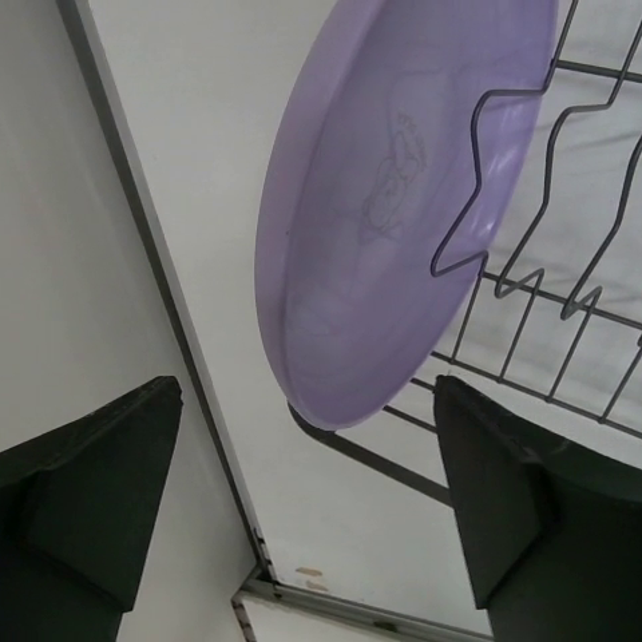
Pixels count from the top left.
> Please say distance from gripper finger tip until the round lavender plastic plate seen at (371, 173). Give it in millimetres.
Around 80 mm, I'd say.
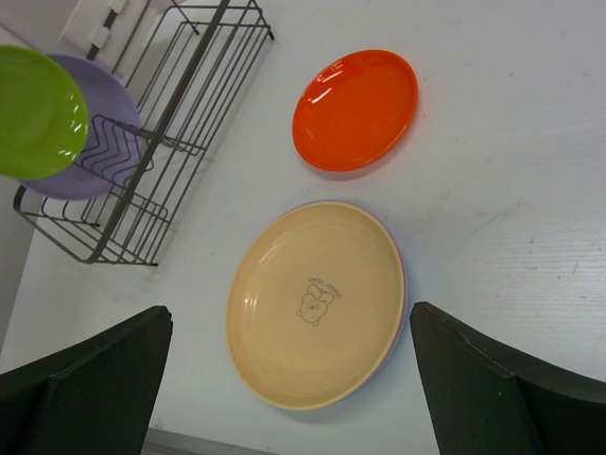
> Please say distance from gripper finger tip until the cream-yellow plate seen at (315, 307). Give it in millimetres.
Around 264 mm, I'd say.
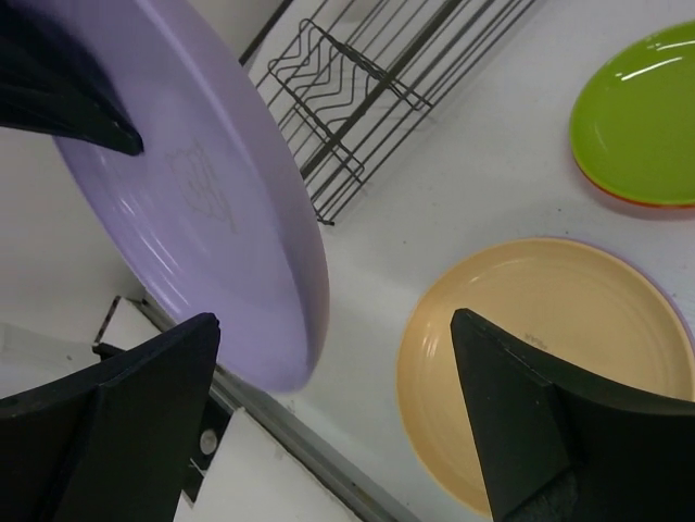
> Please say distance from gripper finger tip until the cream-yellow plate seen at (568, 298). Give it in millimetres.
Around 228 mm, I'd say.
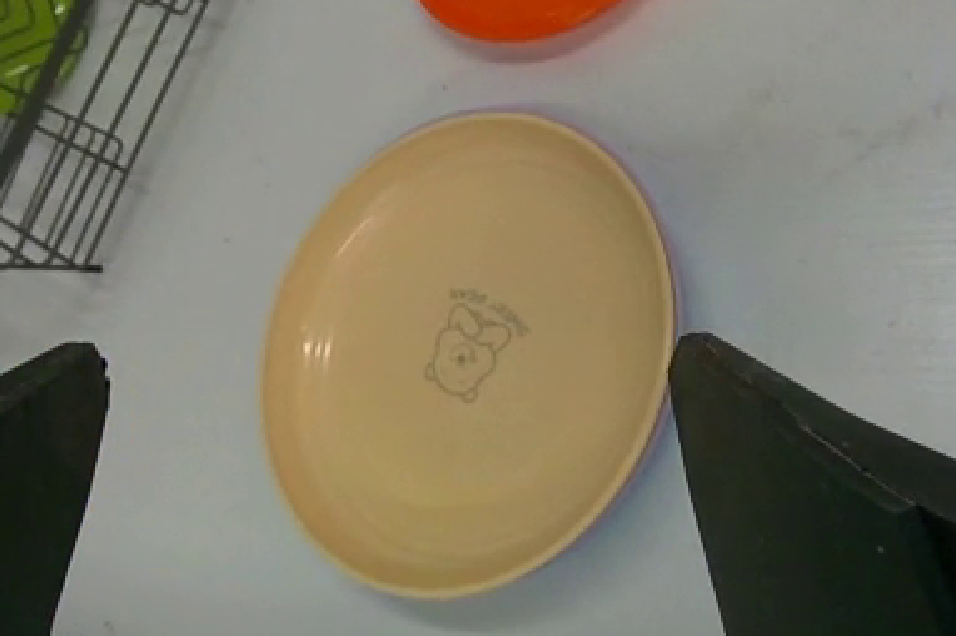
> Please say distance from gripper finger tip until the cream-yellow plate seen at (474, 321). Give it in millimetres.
Around 273 mm, I'd say.
